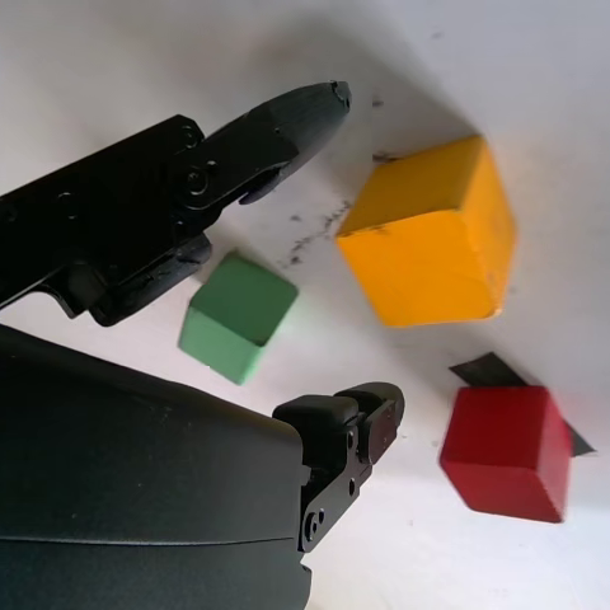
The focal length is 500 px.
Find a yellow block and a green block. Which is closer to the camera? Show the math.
Yellow block: at (428, 231), depth ≈ 16.2 cm
Green block: at (239, 317), depth ≈ 26.1 cm
Compare the depths: 16.2 < 26.1
Answer: yellow block
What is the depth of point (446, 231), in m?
0.159
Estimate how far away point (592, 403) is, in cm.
24.1
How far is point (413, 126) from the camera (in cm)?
19.2
